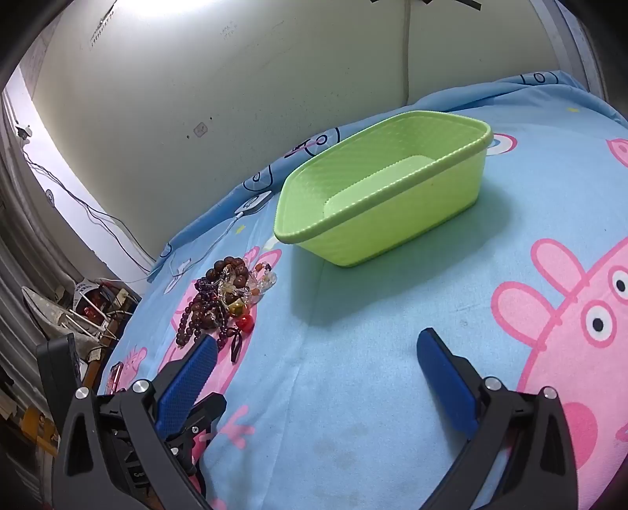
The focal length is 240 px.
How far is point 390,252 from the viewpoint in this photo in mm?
165

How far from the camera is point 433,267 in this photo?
5.33 inches

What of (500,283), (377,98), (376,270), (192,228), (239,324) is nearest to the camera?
(500,283)

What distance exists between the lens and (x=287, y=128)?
0.391 m

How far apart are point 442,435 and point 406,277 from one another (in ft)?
0.315

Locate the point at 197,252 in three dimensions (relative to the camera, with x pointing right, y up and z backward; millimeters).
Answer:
(-268, 35, -500)

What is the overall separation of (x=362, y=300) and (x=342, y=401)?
0.214 feet

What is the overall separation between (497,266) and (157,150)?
2.143ft

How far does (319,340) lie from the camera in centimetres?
14.8

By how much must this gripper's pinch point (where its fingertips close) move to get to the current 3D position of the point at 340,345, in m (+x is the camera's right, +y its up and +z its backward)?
(0.013, -0.009, -0.008)

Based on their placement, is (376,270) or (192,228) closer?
(376,270)

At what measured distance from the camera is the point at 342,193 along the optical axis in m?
0.269

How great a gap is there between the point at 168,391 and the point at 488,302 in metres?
0.146

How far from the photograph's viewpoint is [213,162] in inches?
18.14

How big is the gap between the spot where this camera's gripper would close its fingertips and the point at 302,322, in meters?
0.041

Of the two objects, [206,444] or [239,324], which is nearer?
[206,444]

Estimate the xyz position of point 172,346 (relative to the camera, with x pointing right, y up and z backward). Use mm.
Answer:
(-192, -105, -269)

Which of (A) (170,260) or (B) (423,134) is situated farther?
(A) (170,260)

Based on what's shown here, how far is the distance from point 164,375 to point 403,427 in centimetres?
10.3

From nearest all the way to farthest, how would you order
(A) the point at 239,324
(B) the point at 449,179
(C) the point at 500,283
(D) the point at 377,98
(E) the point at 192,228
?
(C) the point at 500,283 → (B) the point at 449,179 → (A) the point at 239,324 → (D) the point at 377,98 → (E) the point at 192,228

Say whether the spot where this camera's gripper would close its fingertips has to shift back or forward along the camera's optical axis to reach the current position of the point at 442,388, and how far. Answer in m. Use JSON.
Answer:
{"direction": "back", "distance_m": 0.051}

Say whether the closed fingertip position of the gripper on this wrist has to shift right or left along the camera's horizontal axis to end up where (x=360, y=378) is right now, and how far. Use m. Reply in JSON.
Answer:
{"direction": "right", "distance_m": 0.022}

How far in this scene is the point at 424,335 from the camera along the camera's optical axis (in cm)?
10.1

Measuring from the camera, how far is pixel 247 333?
0.644 feet

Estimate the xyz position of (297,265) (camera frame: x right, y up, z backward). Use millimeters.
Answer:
(-17, 2, -224)

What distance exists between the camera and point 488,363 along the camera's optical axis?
81 millimetres

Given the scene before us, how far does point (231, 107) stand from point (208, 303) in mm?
370
